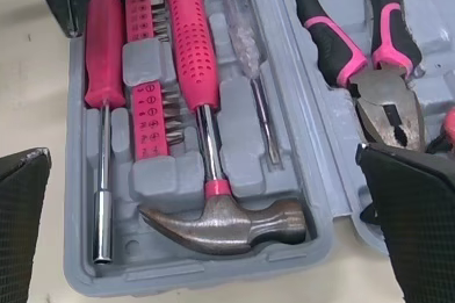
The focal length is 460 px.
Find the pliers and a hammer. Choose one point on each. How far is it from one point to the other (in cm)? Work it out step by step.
Pliers: pixel (388, 109), depth ≈ 21.0 cm
Hammer: pixel (229, 229), depth ≈ 19.6 cm
Offset across the image ≈ 9.1 cm
Depth offset = 21.0 - 19.6 = 1.4 cm
Straight-line distance = sqrt(offset across the image^2 + depth offset^2) = sqrt(9.1^2 + 1.4^2) = 9.2 cm
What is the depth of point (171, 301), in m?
0.20
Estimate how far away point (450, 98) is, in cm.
21.1
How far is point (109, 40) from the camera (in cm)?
26.5
